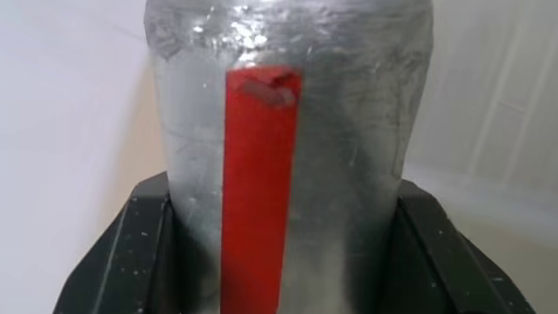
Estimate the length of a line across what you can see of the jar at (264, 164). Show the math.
Physical span ≈ 3.6 cm
Edges: (167, 160), (400, 170)
Span in the image = √((400 − 167)² + (170 − 160)²) = 233 px
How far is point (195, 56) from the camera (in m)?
0.062
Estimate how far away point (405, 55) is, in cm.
6.1
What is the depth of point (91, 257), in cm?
6.7
